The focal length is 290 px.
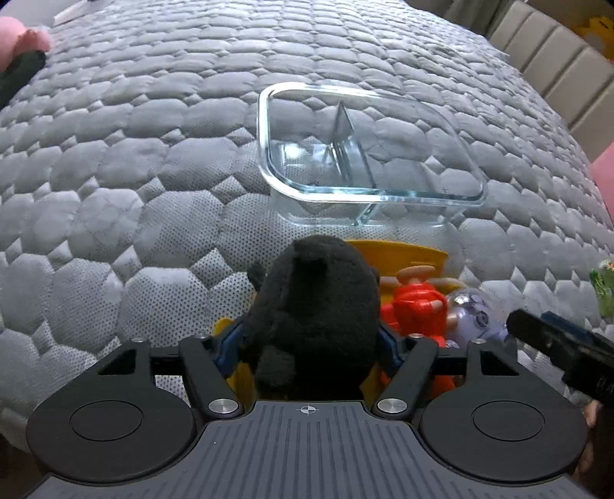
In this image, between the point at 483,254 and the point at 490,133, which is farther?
the point at 490,133

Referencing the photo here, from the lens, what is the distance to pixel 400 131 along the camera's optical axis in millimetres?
310

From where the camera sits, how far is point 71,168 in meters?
0.21

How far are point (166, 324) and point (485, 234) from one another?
0.30m

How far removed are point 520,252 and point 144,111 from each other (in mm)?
458

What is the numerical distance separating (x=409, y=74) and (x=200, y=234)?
0.44 m

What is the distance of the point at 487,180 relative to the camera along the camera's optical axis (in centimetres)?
30.4

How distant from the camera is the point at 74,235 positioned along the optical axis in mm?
185

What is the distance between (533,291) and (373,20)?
735mm

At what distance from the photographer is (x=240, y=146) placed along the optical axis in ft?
0.84

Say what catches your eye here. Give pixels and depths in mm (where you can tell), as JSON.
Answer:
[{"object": "yellow plastic tray", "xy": [399, 250], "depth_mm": 206}, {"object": "dividing wall", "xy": [349, 152]}, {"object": "beige padded headboard", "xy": [557, 69]}, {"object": "black plush toy", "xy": [315, 299], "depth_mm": 113}, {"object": "grey quilted bed cover", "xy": [115, 184], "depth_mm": 214}]

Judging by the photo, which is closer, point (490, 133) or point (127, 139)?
point (127, 139)

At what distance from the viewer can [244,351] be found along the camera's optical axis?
4.51 inches

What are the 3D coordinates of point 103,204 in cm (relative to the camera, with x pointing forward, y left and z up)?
(20.3, 17.9, 4.2)

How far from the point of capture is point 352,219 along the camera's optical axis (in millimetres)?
230

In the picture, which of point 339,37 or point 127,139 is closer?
point 127,139

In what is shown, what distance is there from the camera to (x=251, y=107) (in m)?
0.29

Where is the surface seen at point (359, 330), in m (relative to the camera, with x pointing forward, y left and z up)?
(0.110, -0.021, -0.031)
